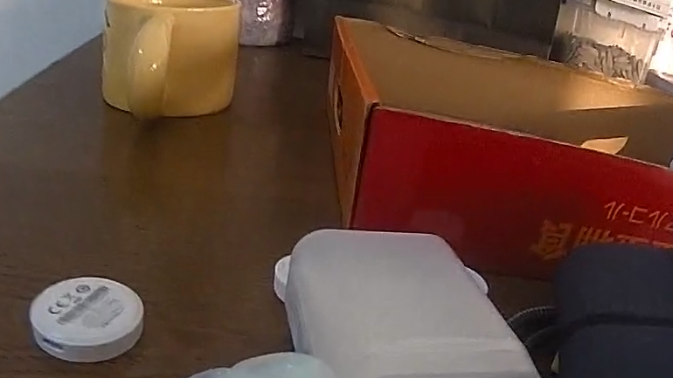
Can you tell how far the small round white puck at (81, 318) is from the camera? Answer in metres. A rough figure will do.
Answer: 0.22 m
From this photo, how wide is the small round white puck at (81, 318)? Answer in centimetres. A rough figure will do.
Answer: 4 cm
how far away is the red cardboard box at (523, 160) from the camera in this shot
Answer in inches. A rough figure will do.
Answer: 10 in
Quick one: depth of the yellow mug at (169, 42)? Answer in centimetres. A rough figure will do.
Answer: 37 cm
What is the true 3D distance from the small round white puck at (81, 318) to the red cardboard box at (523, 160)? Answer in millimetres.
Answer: 191 mm
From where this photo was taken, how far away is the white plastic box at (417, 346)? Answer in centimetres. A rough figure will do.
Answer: 18 cm
